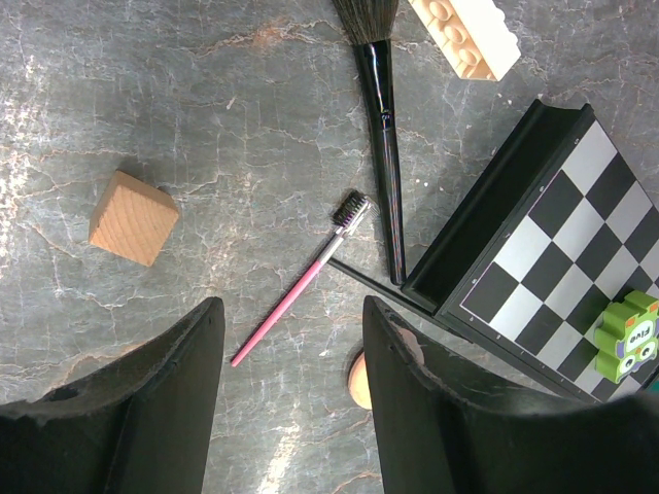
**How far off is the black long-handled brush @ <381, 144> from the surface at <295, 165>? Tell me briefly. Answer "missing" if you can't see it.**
Estimated: 50 millimetres.

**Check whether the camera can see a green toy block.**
yes

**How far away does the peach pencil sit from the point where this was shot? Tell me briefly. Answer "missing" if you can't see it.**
missing

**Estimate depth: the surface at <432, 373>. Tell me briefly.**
I'd say 83 millimetres.

